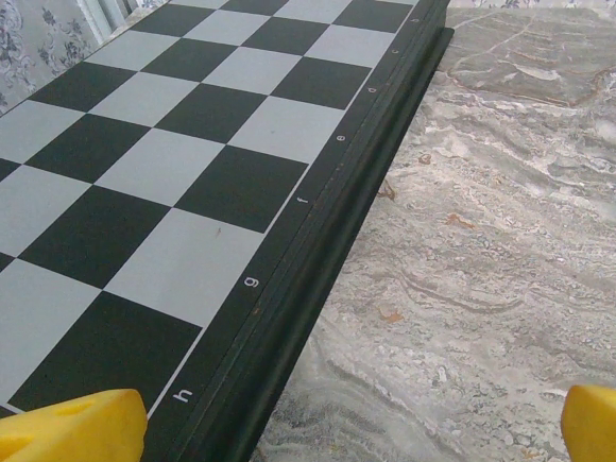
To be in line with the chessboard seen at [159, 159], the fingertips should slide 8.2 centimeters left.
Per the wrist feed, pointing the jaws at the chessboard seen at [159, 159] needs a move up.
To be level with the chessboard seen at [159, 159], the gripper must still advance 10.8 centimeters.
